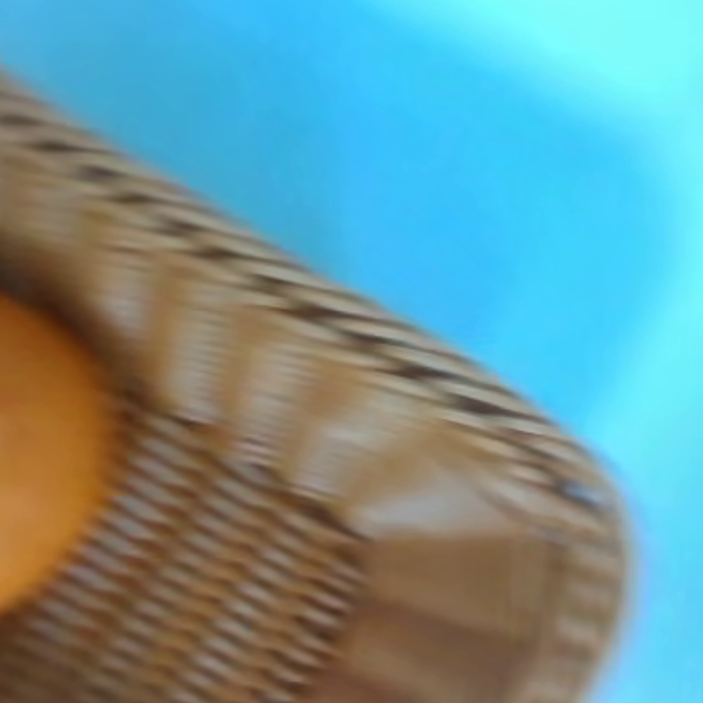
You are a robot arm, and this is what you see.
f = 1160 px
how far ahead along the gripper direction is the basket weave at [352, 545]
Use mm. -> 178 mm.
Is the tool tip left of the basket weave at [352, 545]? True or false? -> True
